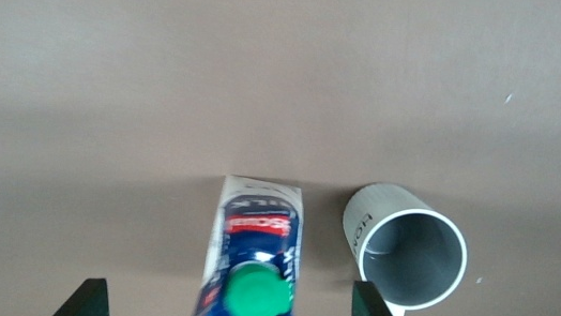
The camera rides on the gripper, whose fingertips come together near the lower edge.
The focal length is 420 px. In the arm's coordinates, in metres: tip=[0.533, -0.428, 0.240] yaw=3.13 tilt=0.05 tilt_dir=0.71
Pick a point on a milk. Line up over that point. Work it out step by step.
Milk: at (251, 299)
Going straight down, the gripper lands at: (244, 234)
Gap right in the picture ≈ 0.005 m
Gap up in the picture ≈ -0.024 m
Picture right, in the arm's axes = (cos(yaw), sin(yaw)) = (cos(3.13), sin(3.13)) = (-1.000, 0.012)
Picture up, in the arm's axes = (-sin(yaw), cos(yaw)) = (-0.012, -1.000)
Move = gap right × picture right + gap up × picture up = 0.005 × (-1.000, 0.012) + (-0.024) × (-0.012, -1.000) = (-0.005, 0.024) m
New position = tip + move = (0.533, -0.428) + (-0.005, 0.024) = (0.528, -0.404) m
Distance to move = √((-0.005)² + 0.024²) = 0.025 m
Lined up already (within 0.02 m)? 0.025 ≥ 0.02, so no
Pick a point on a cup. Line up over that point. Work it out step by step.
Cup: at (408, 251)
Going straight down, the gripper lands at: (244, 234)
Gap right in the picture ≈ 0.145 m
Gap up in the picture ≈ -0.066 m
Picture right, in the arm's axes = (cos(yaw), sin(yaw)) = (cos(3.13), sin(3.13)) = (-1.000, 0.012)
Picture up, in the arm's axes = (-sin(yaw), cos(yaw)) = (-0.012, -1.000)
Move = gap right × picture right + gap up × picture up = 0.145 × (-1.000, 0.012) + (-0.066) × (-0.012, -1.000) = (-0.144, 0.068) m
New position = tip + move = (0.533, -0.428) + (-0.144, 0.068) = (0.389, -0.360) m
Distance to move = √((-0.144)² + 0.068²) = 0.159 m
Lined up already (within 0.02 m)? 0.159 ≥ 0.02, so no
